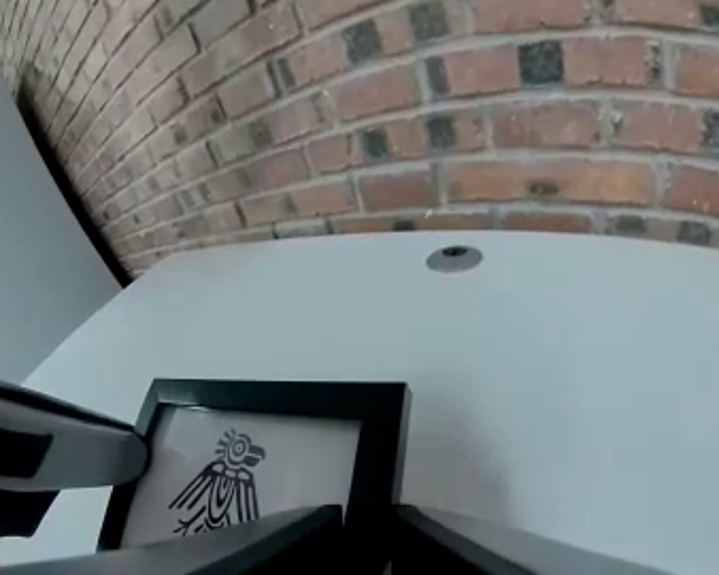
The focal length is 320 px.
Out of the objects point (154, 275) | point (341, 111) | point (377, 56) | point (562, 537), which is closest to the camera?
point (562, 537)

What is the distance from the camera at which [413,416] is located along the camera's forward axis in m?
0.185

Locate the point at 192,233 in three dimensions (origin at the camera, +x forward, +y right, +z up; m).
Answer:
(0.690, -0.372, 0.131)

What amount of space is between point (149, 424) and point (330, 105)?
15.63 inches

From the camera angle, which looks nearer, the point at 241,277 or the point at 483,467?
the point at 483,467

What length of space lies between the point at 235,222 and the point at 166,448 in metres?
0.526

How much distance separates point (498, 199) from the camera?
1.186ft

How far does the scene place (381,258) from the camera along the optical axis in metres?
0.379

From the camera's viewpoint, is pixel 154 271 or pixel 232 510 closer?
pixel 232 510

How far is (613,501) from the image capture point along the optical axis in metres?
0.105

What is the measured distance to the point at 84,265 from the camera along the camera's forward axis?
83.4 centimetres

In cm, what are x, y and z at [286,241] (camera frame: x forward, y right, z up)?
(53.7, -12.2, 7.8)

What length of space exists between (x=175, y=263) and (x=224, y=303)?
1.181ft

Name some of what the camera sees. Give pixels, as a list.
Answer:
- brick wall (545, 5)

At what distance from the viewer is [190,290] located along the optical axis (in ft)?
1.615

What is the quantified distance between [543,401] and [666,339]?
0.113 meters

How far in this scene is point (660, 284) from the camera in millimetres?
217

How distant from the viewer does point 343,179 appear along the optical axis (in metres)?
0.448
